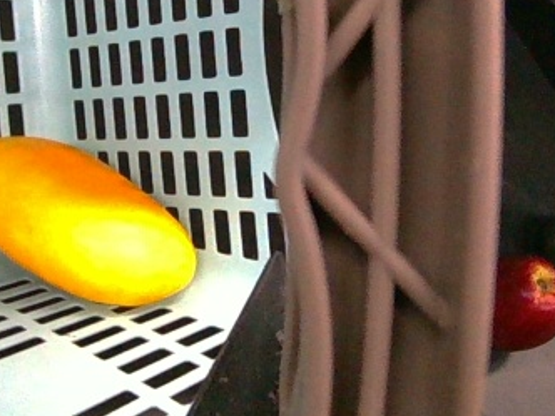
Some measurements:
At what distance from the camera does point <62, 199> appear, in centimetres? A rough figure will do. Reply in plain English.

Point <62, 199> sits 29 cm from the camera.

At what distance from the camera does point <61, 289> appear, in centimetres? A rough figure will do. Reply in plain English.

Point <61, 289> sits 31 cm from the camera.

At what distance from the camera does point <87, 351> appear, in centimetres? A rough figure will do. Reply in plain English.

Point <87, 351> sits 26 cm from the camera.

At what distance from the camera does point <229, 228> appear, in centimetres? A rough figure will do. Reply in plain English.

Point <229, 228> sits 31 cm from the camera.

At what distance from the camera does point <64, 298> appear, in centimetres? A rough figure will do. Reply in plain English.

Point <64, 298> sits 30 cm from the camera.

